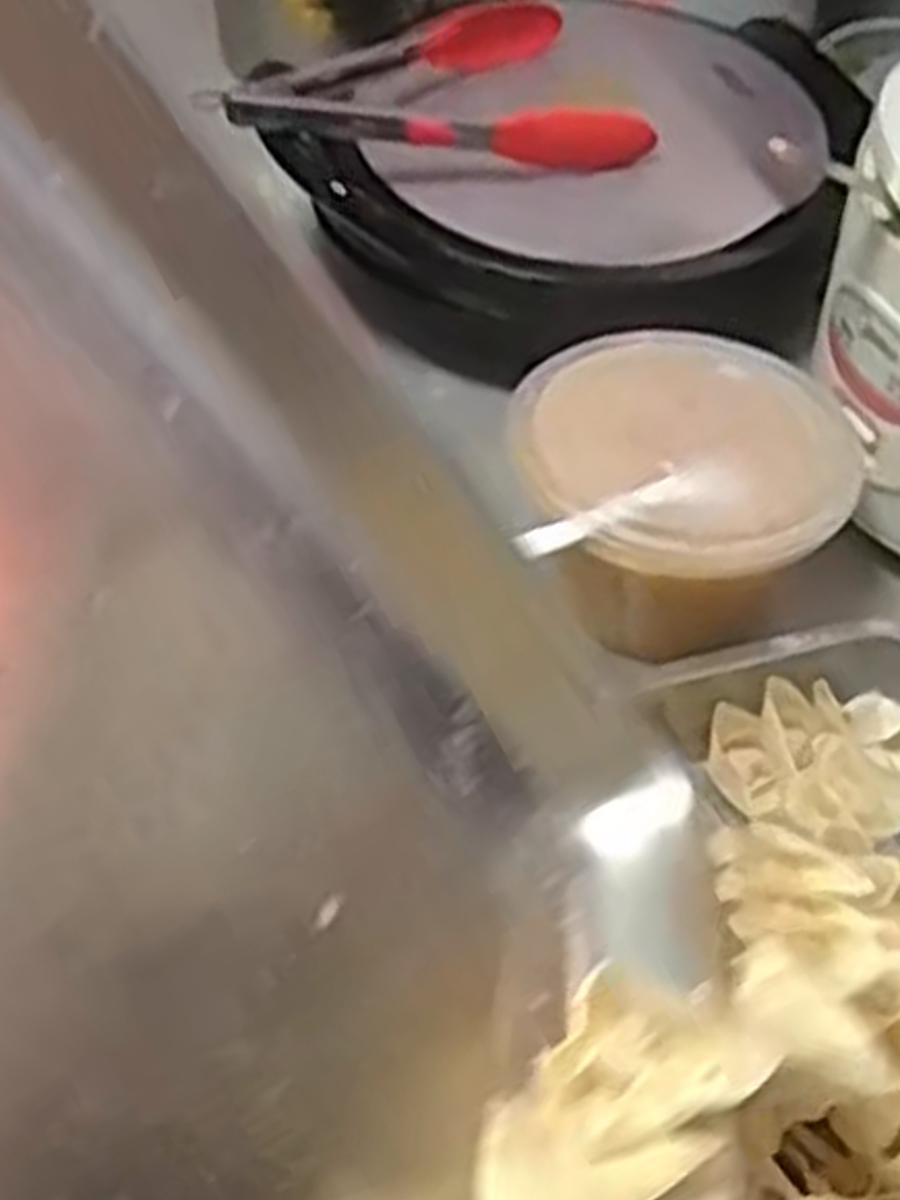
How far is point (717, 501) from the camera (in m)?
0.740
